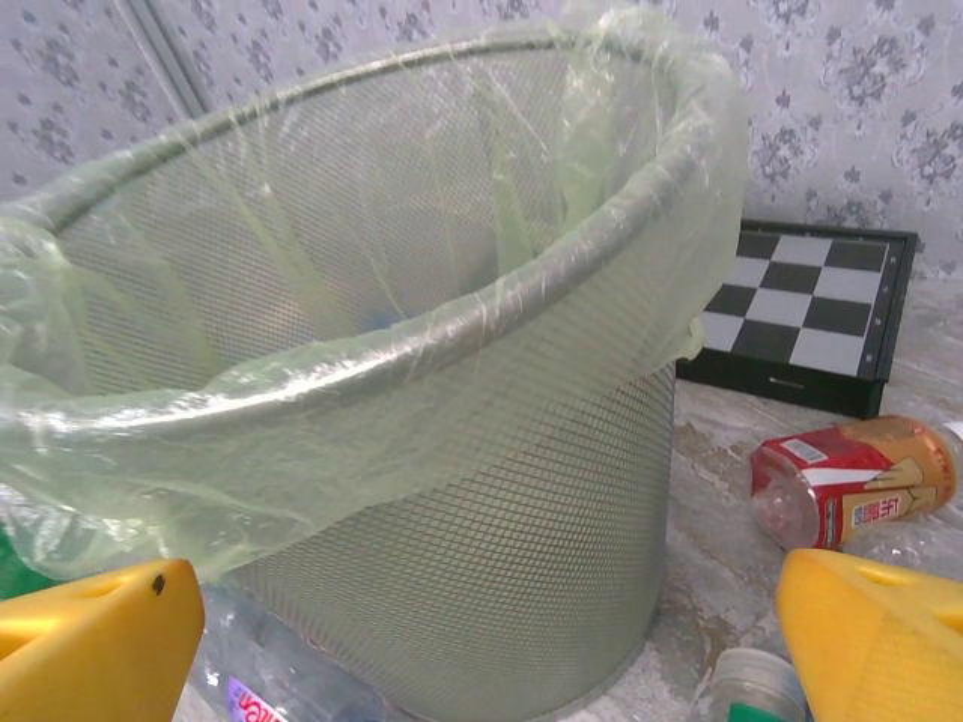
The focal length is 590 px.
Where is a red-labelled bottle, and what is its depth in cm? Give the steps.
Position in the image: (831, 482)
Edges: (849, 425), (870, 524)
Apparent span = √((870 − 849)² + (524 − 425)²) = 101 px
Physical span ≈ 5.5 cm
Distance from the camera = focal length × physical span ÷ apparent span = 590 × 5.5 ÷ 101 = 32.1 cm
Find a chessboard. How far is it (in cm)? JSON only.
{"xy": [801, 324], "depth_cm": 43.0}
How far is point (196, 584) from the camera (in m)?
0.09
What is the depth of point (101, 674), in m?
0.07
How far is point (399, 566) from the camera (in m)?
0.18
